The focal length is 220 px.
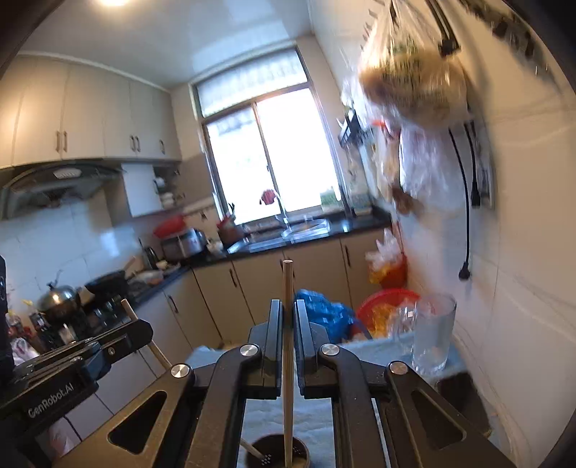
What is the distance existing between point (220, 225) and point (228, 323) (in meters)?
0.806

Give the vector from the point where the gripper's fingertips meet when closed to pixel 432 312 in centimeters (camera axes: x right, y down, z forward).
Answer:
(25.7, 7.5, 18.1)

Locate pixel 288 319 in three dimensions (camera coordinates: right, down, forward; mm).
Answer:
(2, 37, 112)

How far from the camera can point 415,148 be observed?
1.456 feet

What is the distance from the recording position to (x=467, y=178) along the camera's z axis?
366mm

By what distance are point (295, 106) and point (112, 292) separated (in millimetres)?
2069

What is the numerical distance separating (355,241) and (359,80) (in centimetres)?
105.6

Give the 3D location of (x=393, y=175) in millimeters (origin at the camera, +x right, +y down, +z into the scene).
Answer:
(401, -271, 711)

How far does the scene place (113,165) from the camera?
3.853 ft

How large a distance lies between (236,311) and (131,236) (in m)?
1.130

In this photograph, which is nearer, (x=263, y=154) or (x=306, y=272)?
(x=306, y=272)

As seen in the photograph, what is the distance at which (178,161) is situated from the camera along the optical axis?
1859 mm

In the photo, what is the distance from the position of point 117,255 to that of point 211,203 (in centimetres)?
99.1

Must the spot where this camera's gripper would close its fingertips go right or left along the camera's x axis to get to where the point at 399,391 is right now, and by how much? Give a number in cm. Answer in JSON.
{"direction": "right", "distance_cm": 3.7}

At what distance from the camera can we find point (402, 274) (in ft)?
3.526

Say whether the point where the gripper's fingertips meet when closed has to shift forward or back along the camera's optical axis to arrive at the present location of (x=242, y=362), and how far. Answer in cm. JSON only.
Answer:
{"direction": "back", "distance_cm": 5.9}

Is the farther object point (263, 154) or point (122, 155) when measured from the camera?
point (263, 154)

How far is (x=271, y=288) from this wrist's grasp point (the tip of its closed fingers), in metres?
1.392

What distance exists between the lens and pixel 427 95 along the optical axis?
26.3 centimetres

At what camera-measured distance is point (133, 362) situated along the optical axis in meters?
0.850

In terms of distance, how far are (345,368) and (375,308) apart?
865 millimetres

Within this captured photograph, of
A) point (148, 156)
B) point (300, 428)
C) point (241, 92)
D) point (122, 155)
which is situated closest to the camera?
point (300, 428)

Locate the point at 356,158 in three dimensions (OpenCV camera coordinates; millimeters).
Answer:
(556, -689, 1528)

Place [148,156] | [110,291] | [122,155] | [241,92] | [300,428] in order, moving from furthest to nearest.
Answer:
[241,92] → [148,156] → [122,155] → [110,291] → [300,428]

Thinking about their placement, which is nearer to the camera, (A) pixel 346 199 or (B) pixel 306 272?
(B) pixel 306 272

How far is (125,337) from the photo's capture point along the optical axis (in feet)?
0.353

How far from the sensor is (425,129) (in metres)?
0.341
